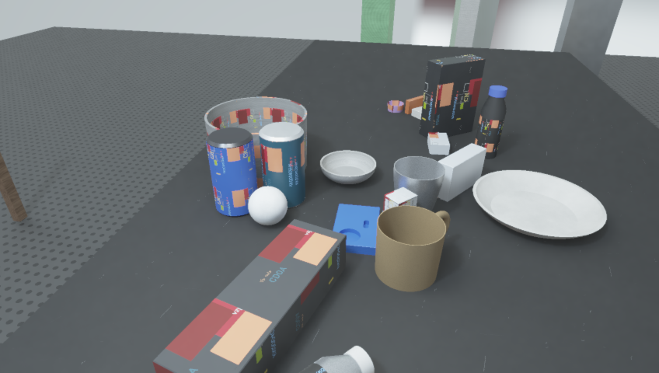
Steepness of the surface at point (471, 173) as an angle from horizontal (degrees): 90
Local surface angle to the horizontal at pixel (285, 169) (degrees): 90
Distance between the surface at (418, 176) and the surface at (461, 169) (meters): 0.07
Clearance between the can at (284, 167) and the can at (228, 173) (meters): 0.01
